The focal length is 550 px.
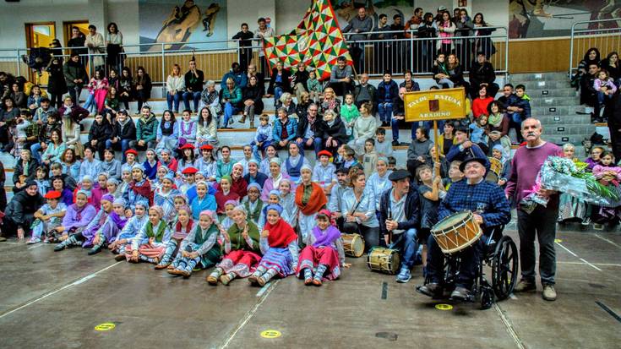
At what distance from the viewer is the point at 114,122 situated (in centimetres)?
1389

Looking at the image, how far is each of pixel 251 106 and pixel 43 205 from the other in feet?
18.1

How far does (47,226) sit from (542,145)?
838 centimetres

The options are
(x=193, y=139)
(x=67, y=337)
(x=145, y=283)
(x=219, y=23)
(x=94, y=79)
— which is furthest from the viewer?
(x=219, y=23)

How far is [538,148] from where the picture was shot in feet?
19.5

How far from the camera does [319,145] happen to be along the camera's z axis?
1167 cm

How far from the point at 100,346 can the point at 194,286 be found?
6.59 ft

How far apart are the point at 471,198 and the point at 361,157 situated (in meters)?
5.65

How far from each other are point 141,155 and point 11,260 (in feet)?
17.5

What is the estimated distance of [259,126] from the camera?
12.5 metres

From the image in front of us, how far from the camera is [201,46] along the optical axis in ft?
60.3

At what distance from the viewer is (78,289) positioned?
22.1 feet

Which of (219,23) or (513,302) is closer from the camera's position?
(513,302)

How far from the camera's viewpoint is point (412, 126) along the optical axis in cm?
1217

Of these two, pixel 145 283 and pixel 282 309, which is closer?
pixel 282 309

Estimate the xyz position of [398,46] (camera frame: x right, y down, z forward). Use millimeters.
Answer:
(2547, -3722, 15820)

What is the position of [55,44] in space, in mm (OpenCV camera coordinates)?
(-8209, -4186, 17562)

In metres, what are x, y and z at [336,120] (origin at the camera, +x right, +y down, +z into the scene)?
(0.56, -1.16, 11.74)

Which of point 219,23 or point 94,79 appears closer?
point 94,79

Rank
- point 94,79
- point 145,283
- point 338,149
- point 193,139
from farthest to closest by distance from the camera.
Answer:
point 94,79
point 193,139
point 338,149
point 145,283

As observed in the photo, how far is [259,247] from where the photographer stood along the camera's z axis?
747 centimetres

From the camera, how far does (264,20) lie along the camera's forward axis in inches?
655

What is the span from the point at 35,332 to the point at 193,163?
673 cm
